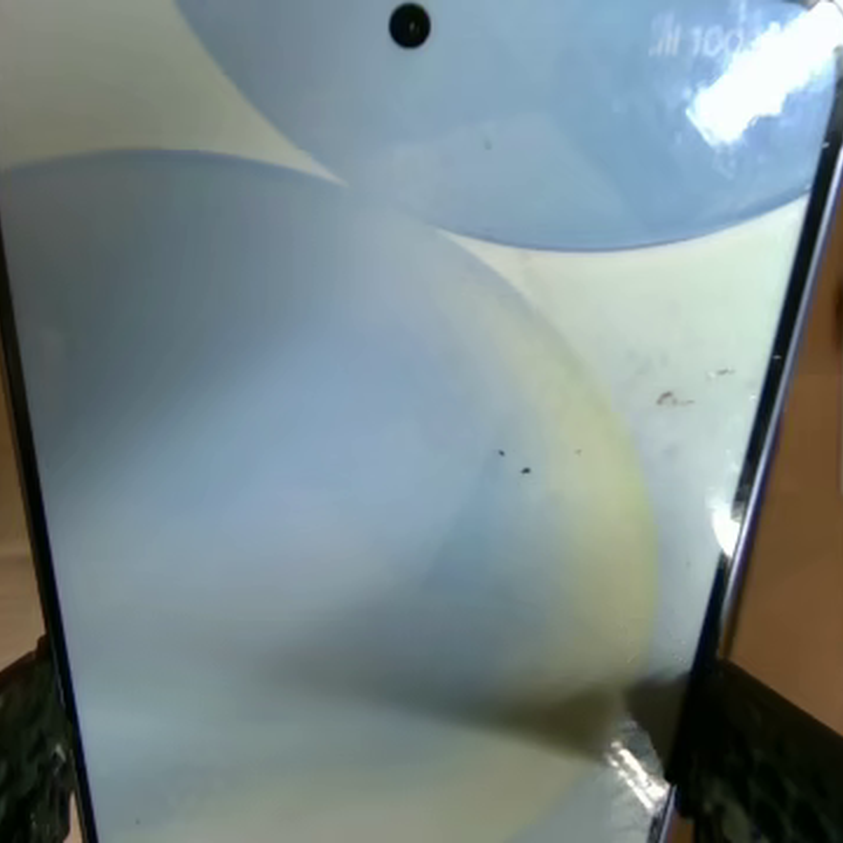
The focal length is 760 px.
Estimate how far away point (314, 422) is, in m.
0.075
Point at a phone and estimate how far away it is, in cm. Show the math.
Pixel: (403, 237)
Edges: (15, 421), (776, 421)
Size in pixels = 776 - 15 = 761 px
Actual size: about 7.6 cm
Depth = focal length * actual size / size in pixels = 760 * 7.6 / 761 = 7.6 cm
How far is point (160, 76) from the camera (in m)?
0.064
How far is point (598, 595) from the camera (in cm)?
8.3
